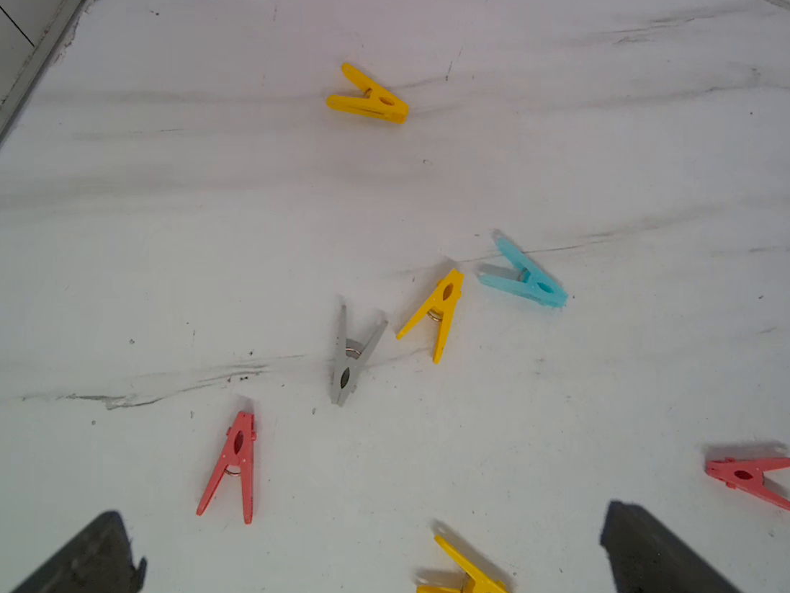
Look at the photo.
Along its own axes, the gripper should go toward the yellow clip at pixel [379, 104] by two centimetres to the right and two centimetres up.
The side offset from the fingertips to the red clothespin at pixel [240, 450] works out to six centimetres to the left.
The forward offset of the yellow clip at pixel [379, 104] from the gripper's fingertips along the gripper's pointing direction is twenty-eight centimetres.
